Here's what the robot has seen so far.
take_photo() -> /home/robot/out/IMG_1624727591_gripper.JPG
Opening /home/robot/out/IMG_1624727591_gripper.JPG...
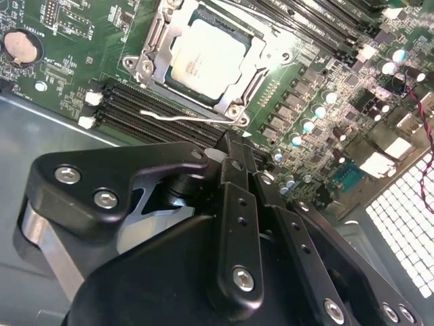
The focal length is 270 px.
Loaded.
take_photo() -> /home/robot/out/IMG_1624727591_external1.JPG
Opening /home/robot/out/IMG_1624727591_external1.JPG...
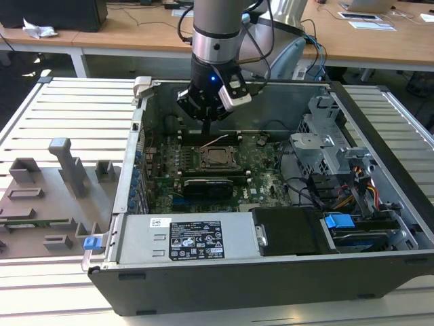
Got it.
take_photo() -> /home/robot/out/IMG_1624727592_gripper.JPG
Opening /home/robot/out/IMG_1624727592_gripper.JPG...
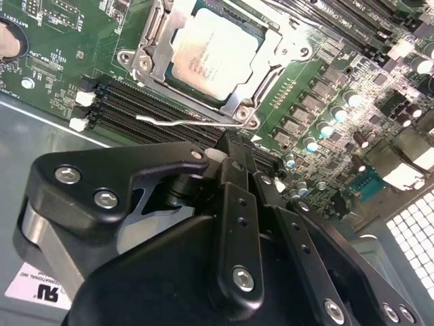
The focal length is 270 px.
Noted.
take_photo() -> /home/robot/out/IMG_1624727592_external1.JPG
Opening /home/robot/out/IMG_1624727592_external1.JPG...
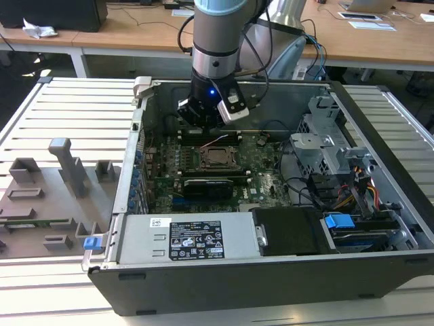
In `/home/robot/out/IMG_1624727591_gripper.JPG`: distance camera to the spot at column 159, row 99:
20.3 centimetres
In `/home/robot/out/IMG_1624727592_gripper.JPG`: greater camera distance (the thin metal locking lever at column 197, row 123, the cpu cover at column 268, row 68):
The thin metal locking lever
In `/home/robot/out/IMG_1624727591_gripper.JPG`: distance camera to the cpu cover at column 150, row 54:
18.1 centimetres
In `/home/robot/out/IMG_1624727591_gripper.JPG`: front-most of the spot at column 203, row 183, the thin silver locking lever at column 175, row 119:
The spot at column 203, row 183
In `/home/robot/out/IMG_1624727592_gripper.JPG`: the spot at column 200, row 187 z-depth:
11.0 centimetres
